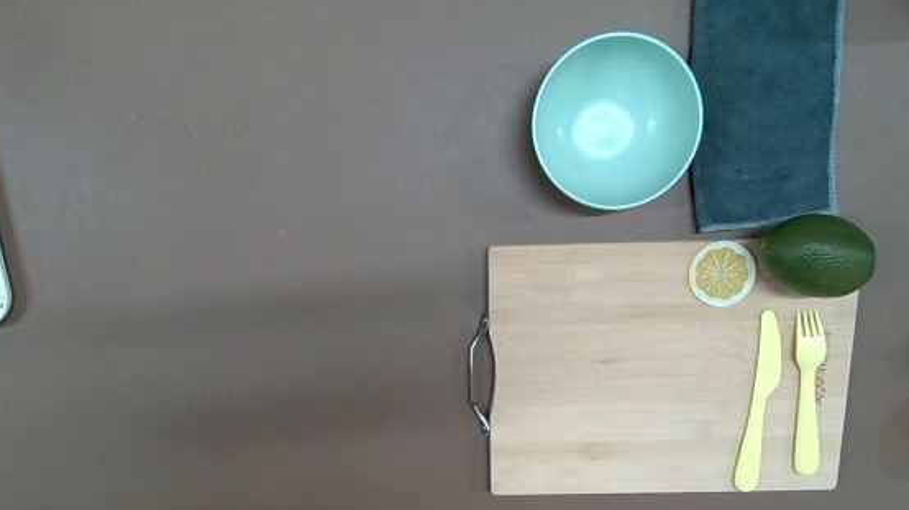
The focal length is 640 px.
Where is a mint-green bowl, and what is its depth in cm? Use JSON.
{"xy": [617, 117], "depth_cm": 53.4}
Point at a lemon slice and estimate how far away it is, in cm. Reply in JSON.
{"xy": [722, 273], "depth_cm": 55.5}
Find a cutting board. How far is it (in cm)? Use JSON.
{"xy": [624, 379], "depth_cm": 58.1}
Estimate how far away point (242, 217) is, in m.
0.567
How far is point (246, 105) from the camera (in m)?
0.547
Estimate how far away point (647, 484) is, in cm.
60.1
